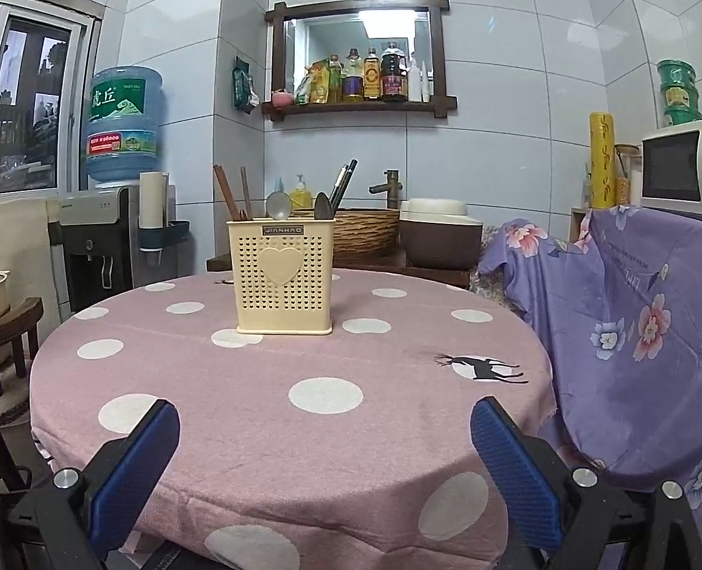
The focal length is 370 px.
Please report the distance between the lens and the point at [409, 89].
(1) 2520mm
(2) 5247mm
(3) 1211mm
3
Between the point at [409, 89] and the point at [132, 477], what's the distance?
(1) 1409mm
(2) 4085mm
(3) 6956mm
(4) 2399mm
1
Give me the range from the camera to the point at [391, 136].
(1) 1347mm
(2) 822mm
(3) 502mm
1
